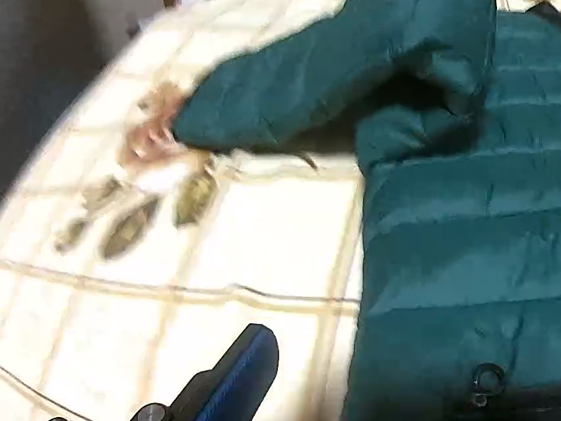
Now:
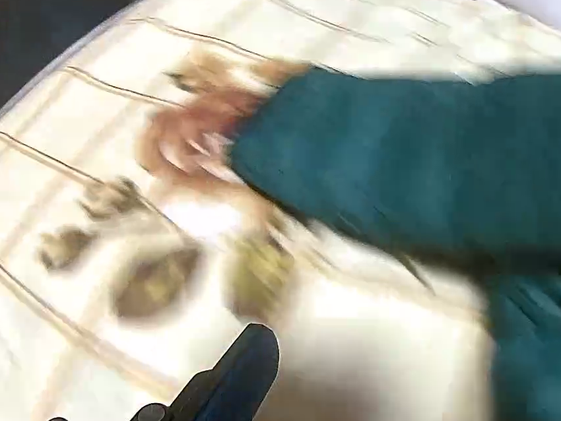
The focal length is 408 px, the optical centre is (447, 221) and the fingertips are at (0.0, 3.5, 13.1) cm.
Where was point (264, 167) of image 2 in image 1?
[194, 129]
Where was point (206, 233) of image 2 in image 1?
[163, 186]
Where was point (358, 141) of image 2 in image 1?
[256, 87]
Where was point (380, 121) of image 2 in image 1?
[267, 67]
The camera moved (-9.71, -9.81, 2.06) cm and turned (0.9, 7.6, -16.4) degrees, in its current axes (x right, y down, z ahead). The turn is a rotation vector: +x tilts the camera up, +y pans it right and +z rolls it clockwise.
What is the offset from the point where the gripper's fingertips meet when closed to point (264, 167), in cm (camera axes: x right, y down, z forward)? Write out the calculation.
Match in image 1: (194, 129)
Lens distortion: too large to triangulate
Estimated depth ≈ 23.1 cm
Right of the camera ≈ -11.2 cm
Down from the camera ≈ -3.4 cm
Offset = (right, down, depth) - fingertips = (-11.2, -3.4, 23.1) - (0.0, 3.5, 13.1) = (-11.2, -6.9, 10.0) cm
Would closing now pinch that exact spot? no
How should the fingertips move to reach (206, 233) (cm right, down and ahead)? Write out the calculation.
Match in image 1: (163, 186)
Lens distortion: too large to triangulate
Estimated depth ≈ 21.2 cm
Right of the camera ≈ -14.3 cm
Down from the camera ≈ 0.7 cm
Offset = (right, down, depth) - fingertips = (-14.3, 0.7, 21.2) - (0.0, 3.5, 13.1) = (-14.3, -2.8, 8.1) cm
Would closing now pinch that exact spot? no
